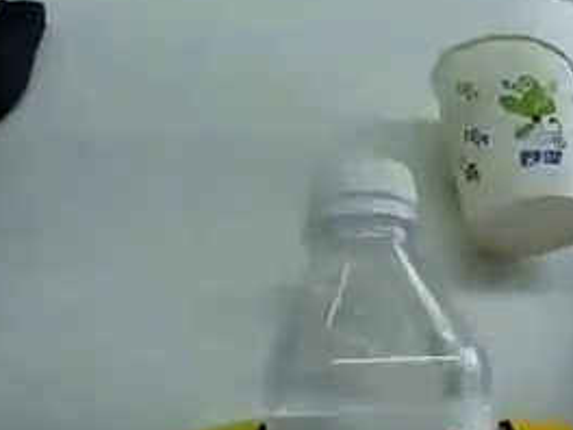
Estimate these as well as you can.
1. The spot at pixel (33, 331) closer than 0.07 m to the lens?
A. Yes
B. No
B.
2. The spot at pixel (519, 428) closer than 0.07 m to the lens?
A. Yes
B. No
B.
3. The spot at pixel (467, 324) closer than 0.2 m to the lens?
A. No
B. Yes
B.
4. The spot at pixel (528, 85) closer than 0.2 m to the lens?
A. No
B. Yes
B.
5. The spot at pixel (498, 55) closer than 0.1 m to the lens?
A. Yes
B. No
B.
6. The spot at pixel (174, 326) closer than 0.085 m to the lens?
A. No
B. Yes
A.
